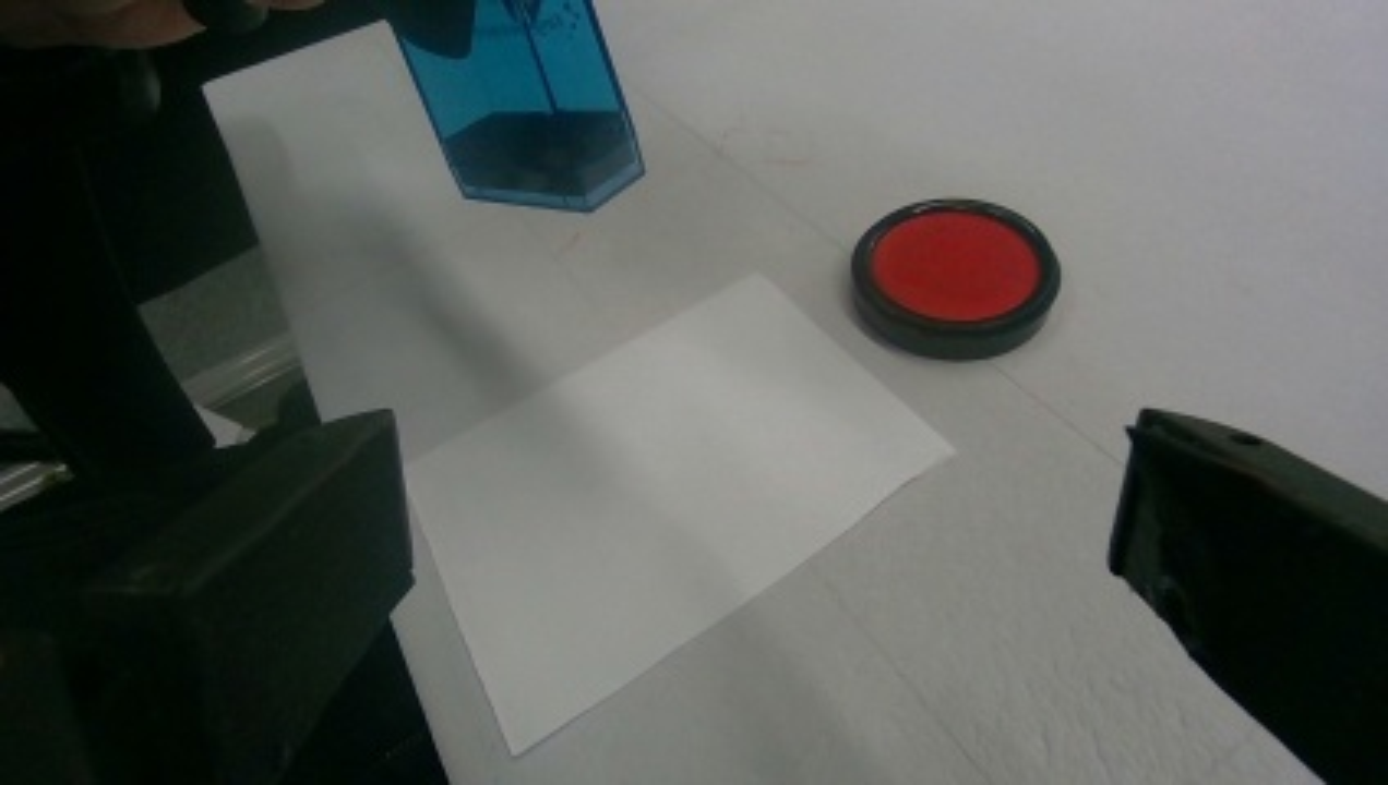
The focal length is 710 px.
A ruler laid along the paper at pixel [633, 498] would read about 14.7 cm.
